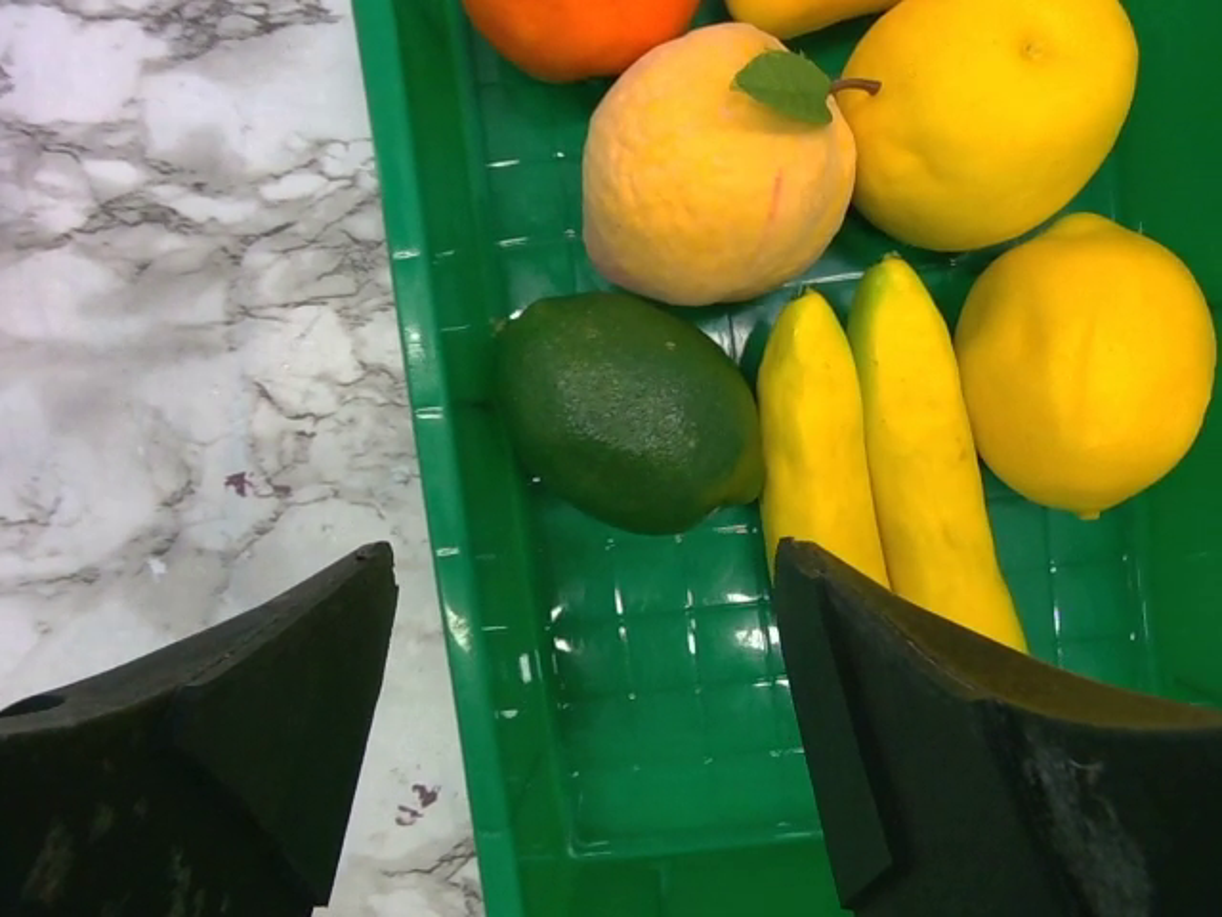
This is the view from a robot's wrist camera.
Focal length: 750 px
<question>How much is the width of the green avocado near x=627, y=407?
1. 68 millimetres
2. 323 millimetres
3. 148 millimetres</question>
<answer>1.</answer>
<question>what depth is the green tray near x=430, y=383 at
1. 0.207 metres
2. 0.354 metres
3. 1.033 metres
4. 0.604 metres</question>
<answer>1.</answer>
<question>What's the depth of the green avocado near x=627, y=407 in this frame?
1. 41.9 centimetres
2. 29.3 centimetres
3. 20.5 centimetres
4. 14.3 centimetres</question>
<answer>3.</answer>
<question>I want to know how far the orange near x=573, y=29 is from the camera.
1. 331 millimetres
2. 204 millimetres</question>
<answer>2.</answer>
